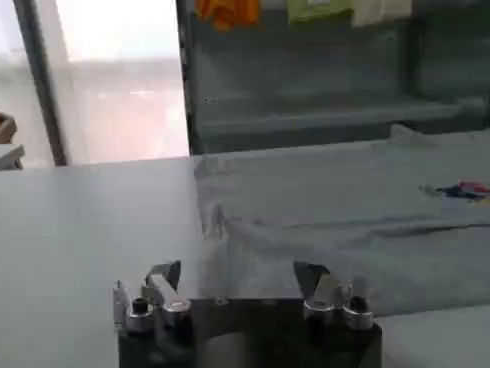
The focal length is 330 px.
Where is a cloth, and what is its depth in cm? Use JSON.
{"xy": [223, 15], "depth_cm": 94.5}
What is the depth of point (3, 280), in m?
0.270
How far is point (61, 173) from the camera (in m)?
0.510
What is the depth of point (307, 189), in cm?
39.9
